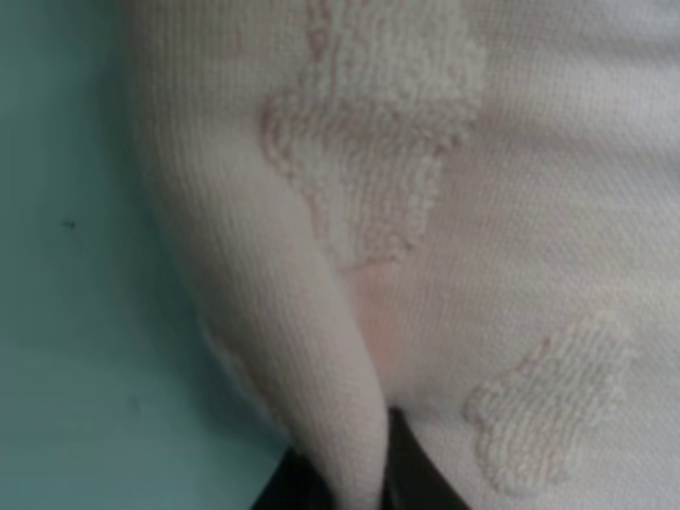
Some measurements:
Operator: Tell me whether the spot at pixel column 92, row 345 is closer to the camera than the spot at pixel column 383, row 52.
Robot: No
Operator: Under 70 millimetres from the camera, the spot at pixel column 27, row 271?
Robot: No
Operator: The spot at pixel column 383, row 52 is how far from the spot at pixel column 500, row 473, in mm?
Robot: About 71 millimetres
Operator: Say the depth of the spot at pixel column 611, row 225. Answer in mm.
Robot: About 101 millimetres
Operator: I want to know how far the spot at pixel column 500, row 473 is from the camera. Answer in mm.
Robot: About 110 millimetres
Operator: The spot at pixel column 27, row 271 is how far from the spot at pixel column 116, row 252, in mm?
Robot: About 15 millimetres
